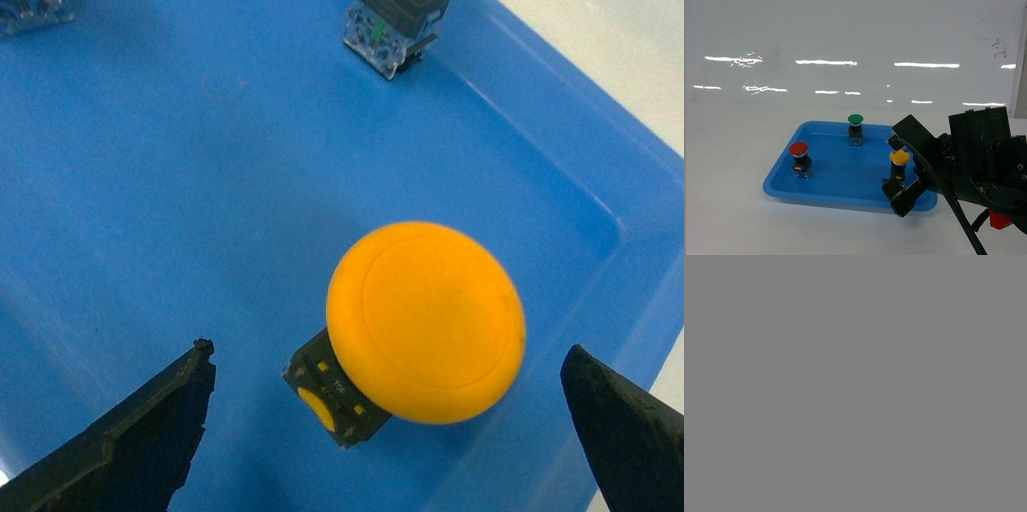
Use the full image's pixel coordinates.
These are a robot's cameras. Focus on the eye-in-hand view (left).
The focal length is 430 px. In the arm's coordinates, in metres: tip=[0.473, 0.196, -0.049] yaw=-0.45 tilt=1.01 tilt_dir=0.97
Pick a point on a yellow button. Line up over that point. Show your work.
Yellow button: pixel (427, 321)
Spot straight below the gripper: (384, 363)
Offset right in the image ≈ -0.001 m
Offset up in the image ≈ 0.000 m
Image right, in the arm's axes = (cos(yaw), sin(yaw)) = (cos(-0.45), sin(-0.45)) = (0.900, -0.435)
Image up, in the arm's axes = (-sin(yaw), cos(yaw)) = (0.435, 0.900)
Move = offset right × image right + offset up × image up = -0.001 × (0.900, -0.435) + 0.000 × (0.435, 0.900) = (-0.001, 0.000) m
New position = tip + move = (0.473, 0.196) + (-0.001, 0.000) = (0.472, 0.196) m
Length of the move = √((-0.001)² + 0.000²) = 0.001 m
Already lined up (within 0.02 m)? 0.001 < 0.02, so yes
